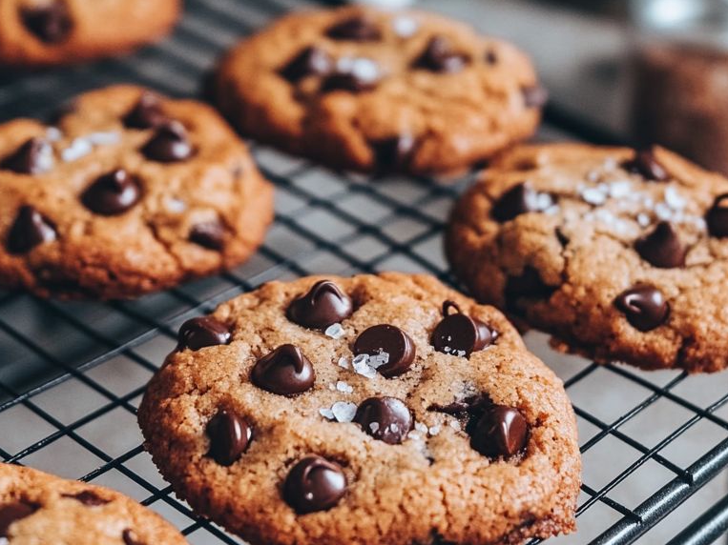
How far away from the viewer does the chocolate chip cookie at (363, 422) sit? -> The chocolate chip cookie at (363, 422) sits about 43.5cm away.
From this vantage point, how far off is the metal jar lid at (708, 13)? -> It's about 68.3cm away.
